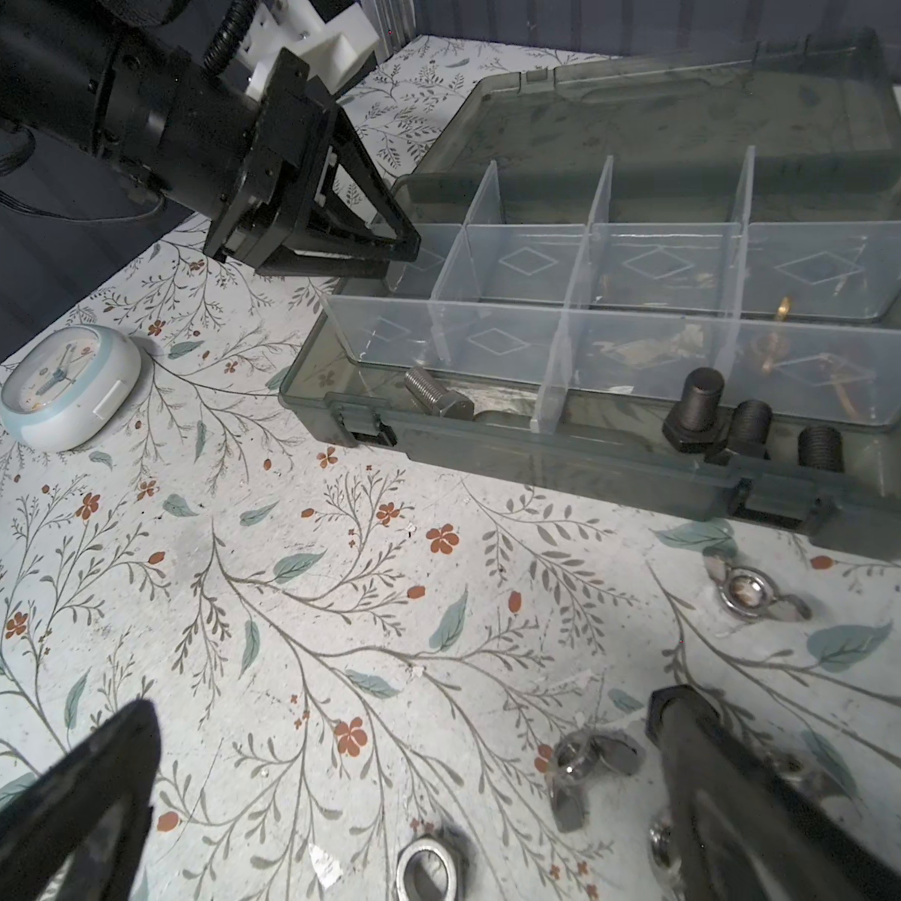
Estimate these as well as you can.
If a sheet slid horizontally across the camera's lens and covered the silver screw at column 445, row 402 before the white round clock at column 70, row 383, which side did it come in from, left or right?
Right
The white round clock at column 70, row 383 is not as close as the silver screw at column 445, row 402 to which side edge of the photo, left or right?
Right
